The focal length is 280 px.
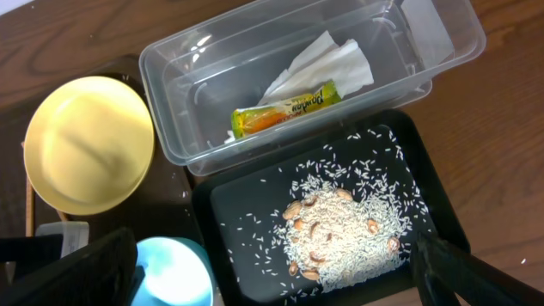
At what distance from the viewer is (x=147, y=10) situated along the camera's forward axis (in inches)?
15.87

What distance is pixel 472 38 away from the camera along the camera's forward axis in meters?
0.255

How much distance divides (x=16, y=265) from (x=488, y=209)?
0.492 meters

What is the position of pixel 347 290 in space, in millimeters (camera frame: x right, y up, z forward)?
(89, -161, 327)

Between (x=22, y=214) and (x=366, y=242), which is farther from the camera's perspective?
(x=22, y=214)

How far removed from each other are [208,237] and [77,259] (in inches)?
11.25

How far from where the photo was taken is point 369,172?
34.4 centimetres

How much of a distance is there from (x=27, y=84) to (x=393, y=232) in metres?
0.549

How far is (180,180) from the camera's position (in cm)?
36.6

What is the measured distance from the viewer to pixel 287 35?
356mm

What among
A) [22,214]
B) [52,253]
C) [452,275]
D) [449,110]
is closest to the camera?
[452,275]

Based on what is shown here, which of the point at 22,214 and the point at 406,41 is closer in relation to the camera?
the point at 406,41

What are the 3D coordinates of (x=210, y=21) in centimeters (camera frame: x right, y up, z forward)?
(-6.2, 13.3, 28.0)

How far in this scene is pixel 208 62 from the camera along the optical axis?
352 millimetres

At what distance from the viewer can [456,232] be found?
0.317 metres

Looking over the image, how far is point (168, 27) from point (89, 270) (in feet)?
1.309

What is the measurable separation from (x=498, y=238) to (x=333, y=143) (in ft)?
0.714

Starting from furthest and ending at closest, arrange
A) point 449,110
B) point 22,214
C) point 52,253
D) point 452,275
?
point 22,214, point 449,110, point 52,253, point 452,275

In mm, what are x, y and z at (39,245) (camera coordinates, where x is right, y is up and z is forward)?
(-207, -82, 244)

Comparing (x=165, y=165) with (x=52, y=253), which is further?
(x=165, y=165)

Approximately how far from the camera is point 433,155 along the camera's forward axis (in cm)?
34.2

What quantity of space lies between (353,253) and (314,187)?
9.1 centimetres

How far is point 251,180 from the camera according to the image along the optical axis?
0.356m
